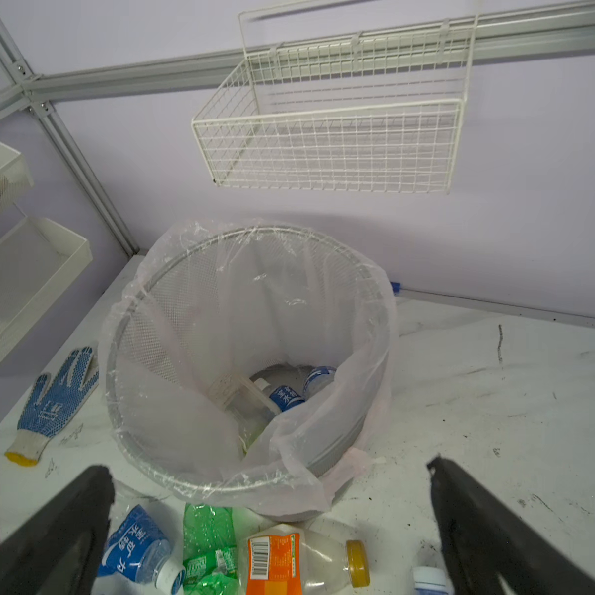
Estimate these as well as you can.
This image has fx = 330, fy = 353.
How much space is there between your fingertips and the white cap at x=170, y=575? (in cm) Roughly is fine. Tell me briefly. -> Roughly 42cm.
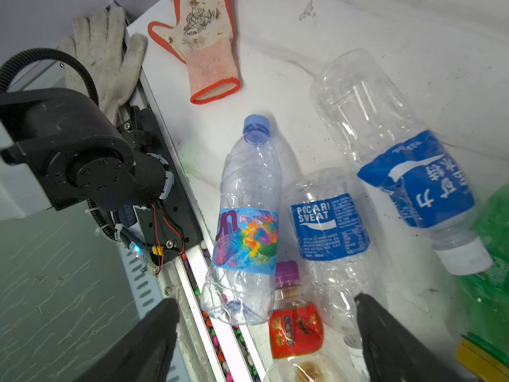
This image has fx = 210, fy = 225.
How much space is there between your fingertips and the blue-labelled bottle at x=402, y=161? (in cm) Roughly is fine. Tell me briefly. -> Roughly 15cm.
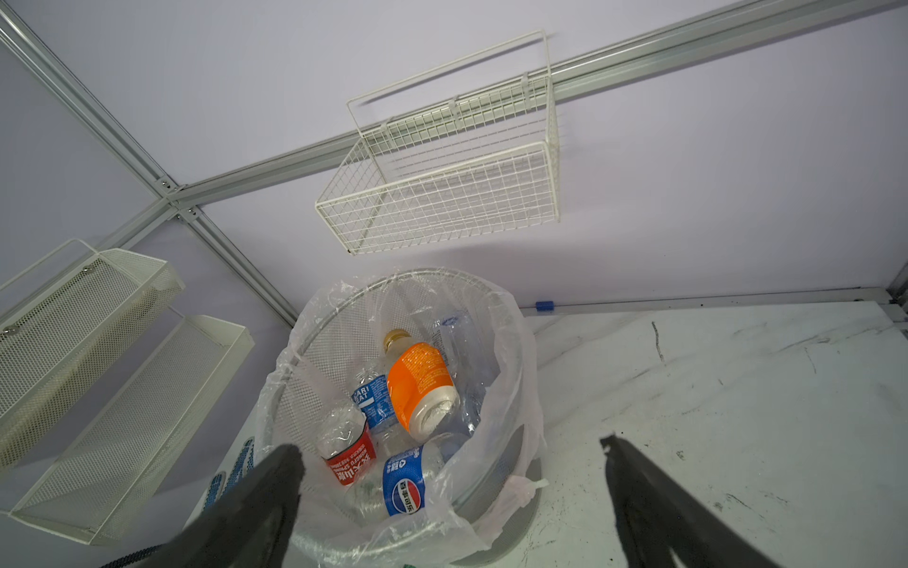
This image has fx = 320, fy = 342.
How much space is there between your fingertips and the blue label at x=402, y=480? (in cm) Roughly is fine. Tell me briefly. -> Roughly 23cm.
